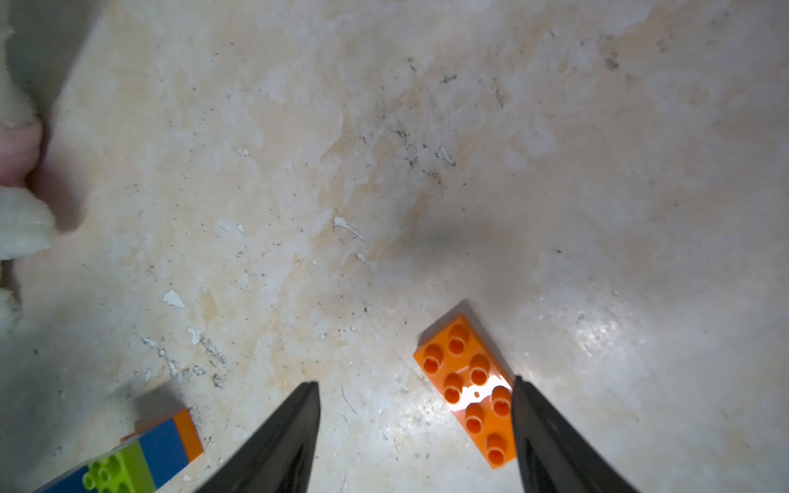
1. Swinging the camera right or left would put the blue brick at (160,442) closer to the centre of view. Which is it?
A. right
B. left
B
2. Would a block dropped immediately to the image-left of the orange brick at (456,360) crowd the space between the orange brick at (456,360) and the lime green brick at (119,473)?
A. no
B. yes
B
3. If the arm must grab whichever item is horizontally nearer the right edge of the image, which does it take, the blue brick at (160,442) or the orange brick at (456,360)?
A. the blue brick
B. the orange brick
B
